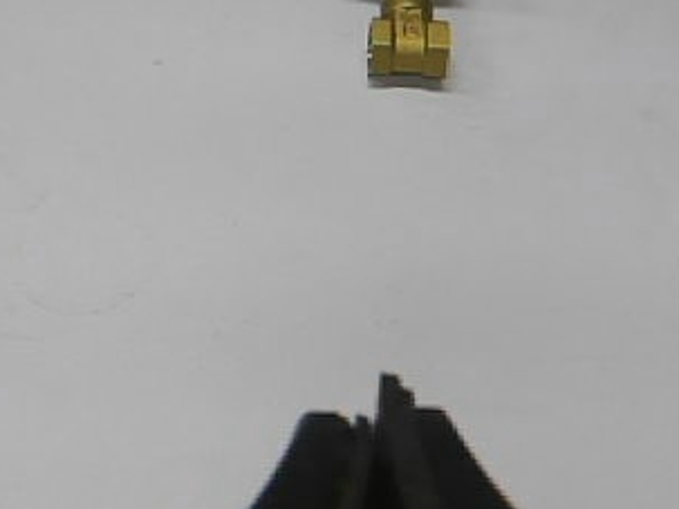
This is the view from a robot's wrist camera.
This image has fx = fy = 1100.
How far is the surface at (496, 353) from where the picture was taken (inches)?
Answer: Close to 15.1 in.
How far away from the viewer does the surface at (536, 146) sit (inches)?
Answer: Estimated at 17.7 in.
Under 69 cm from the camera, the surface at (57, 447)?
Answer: yes
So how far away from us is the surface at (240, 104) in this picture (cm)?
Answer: Somewhere near 45.5 cm.
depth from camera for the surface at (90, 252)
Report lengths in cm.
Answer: Its depth is about 40.1 cm.
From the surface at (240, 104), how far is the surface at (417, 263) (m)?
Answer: Looks like 0.107 m.
